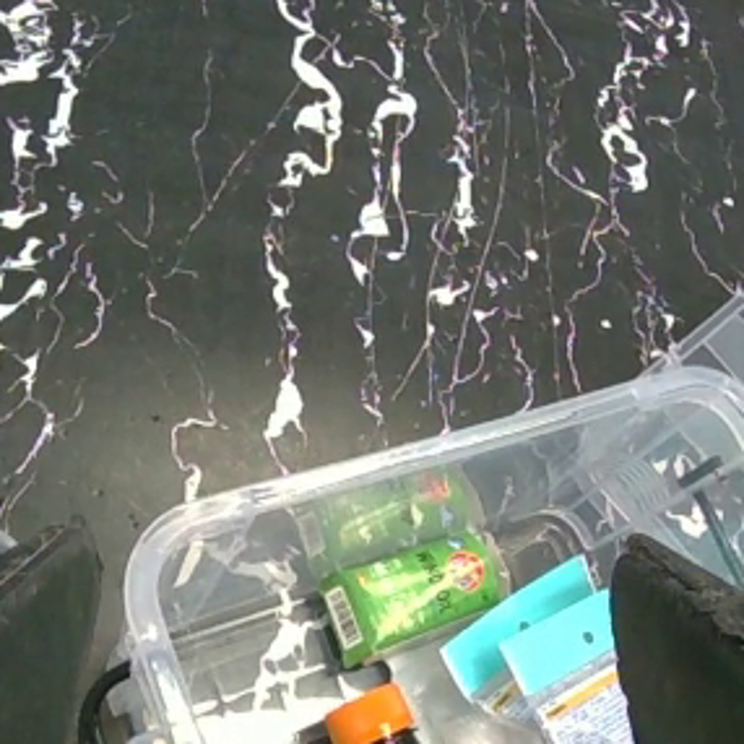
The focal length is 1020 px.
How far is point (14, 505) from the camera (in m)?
0.370
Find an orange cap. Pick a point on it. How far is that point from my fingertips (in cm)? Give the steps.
Where the fingertips would meet: pixel (348, 558), depth ≈ 14.9 cm
Orange cap: pixel (370, 719), depth ≈ 34.1 cm
Ahead = object depth - fingertip depth = 34.1 - 14.9 = 19.2 cm
Right of the fingertips ≈ 0.5 cm
Down from the fingertips ≈ 7.8 cm
Distance = √(ahead² + right² + down²) = √(19.2² + 0.5² + 7.8²) = 20.7 cm
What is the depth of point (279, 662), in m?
0.375
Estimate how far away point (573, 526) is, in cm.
42.3
